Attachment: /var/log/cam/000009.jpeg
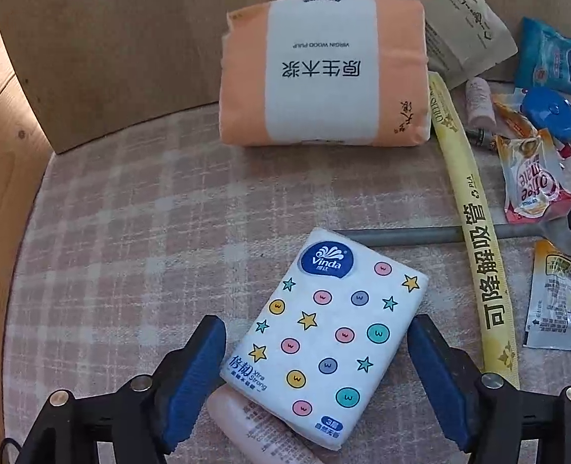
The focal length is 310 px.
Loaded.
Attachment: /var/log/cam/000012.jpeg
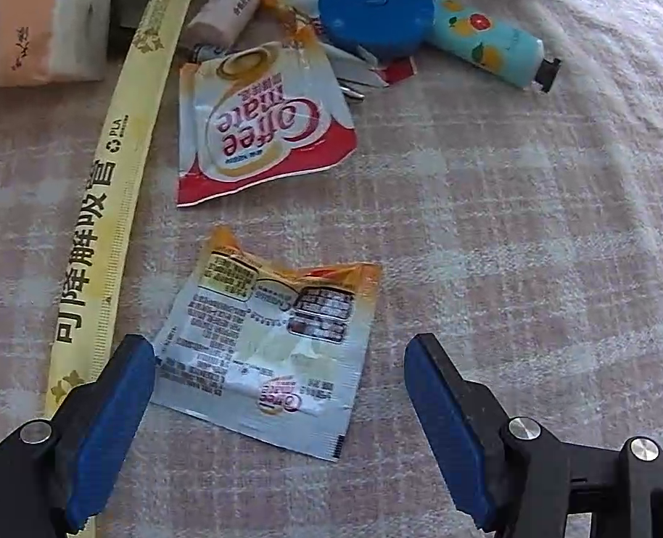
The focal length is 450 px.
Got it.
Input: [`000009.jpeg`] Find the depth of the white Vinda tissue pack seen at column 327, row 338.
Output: About 104 millimeters.
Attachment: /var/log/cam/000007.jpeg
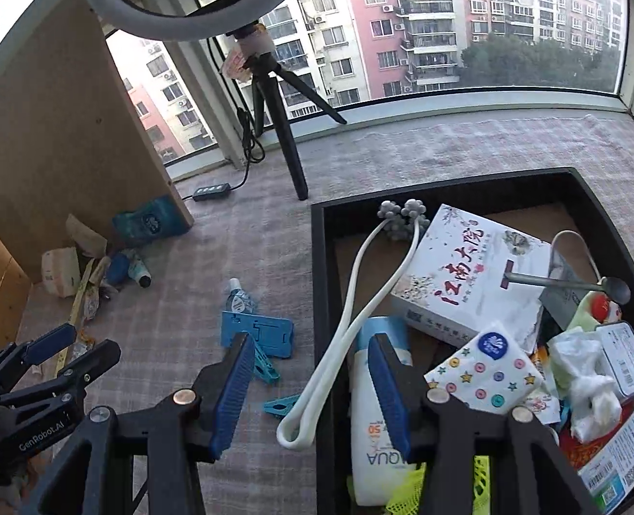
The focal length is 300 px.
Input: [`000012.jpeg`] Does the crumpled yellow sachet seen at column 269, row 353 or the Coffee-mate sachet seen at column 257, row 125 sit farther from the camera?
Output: Looks like the Coffee-mate sachet.
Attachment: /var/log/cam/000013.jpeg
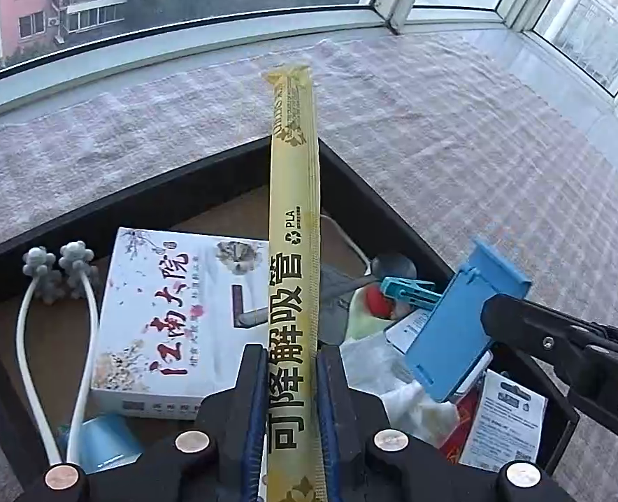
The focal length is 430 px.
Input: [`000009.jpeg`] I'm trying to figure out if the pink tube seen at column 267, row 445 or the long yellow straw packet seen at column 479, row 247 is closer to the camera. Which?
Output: Pretty sure it's the pink tube.
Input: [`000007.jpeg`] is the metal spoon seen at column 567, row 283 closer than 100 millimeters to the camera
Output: No
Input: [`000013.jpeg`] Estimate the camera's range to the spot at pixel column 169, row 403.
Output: Close to 208 millimeters.
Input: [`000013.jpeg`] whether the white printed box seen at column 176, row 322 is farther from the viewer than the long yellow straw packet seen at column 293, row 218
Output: Yes
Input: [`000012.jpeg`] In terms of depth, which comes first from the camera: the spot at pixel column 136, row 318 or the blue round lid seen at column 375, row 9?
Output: the spot at pixel column 136, row 318
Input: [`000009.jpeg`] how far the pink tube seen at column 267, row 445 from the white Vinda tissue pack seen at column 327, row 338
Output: 48 millimeters or so.
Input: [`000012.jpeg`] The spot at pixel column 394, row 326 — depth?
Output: Looks like 136 millimeters.
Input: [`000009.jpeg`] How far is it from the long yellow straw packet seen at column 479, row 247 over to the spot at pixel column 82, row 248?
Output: Best guess: 235 millimeters.
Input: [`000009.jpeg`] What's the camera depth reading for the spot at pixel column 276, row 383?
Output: Close to 99 millimeters.
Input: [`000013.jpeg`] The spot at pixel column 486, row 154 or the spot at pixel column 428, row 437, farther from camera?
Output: Farther: the spot at pixel column 486, row 154
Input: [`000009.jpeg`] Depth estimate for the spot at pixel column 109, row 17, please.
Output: About 156 millimeters.
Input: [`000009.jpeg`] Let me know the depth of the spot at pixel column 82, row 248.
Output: Depth: 179 millimeters.
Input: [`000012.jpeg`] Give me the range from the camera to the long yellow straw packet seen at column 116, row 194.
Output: 126 millimeters from the camera.
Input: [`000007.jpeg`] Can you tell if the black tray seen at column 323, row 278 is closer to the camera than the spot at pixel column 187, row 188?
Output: Yes
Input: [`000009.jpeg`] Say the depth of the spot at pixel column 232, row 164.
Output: Depth: 188 millimeters.
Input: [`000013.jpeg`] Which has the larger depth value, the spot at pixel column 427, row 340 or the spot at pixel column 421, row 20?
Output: Probably the spot at pixel column 421, row 20.
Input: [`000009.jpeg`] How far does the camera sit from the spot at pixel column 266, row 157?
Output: I'd say 186 millimeters.
